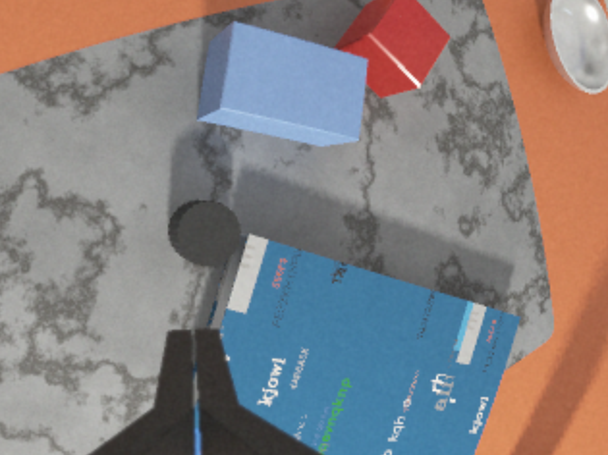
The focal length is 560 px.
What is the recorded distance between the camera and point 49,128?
0.843 feet

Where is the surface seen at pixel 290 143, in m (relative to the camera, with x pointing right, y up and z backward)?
(-0.007, 0.047, -0.315)

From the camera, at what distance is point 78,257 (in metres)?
0.27

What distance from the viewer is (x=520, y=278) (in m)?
0.40

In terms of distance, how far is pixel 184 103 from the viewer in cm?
28.7

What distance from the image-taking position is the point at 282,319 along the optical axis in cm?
29.6

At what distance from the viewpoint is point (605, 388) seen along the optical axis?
474 millimetres

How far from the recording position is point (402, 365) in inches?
13.10

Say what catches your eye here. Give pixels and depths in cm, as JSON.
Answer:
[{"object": "bowl", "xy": [580, 37], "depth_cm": 42.3}, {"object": "cube", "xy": [394, 41], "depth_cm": 29.3}, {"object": "book", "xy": [359, 367], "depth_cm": 31.9}, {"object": "cap", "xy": [203, 232], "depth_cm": 27.3}, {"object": "box", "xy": [282, 87], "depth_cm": 26.4}]

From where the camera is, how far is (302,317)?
0.30 meters
